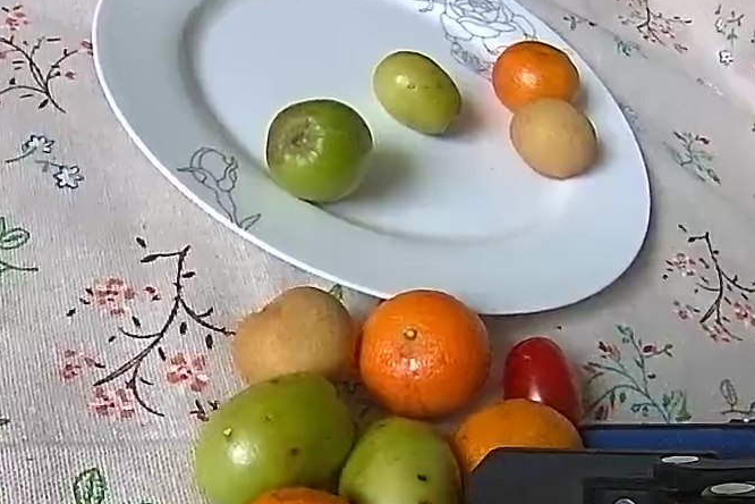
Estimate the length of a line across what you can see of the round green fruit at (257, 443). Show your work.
Real size ≈ 3.5 cm
Edges: (194, 460), (350, 420)
Apparent size = √((350 - 194)² + (460 - 420)²) = 161 px
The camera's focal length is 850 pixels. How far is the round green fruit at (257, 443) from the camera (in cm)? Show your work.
Depth = focal length · real size / apparent size = 850 · 3.5 / 161 = 18.5 cm
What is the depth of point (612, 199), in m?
0.285
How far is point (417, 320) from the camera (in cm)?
20.3
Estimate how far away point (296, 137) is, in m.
0.225
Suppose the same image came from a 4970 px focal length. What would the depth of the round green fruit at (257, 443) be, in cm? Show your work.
Depth = focal length · real size / apparent size = 4970 · 3.5 / 161 = 108.0 cm
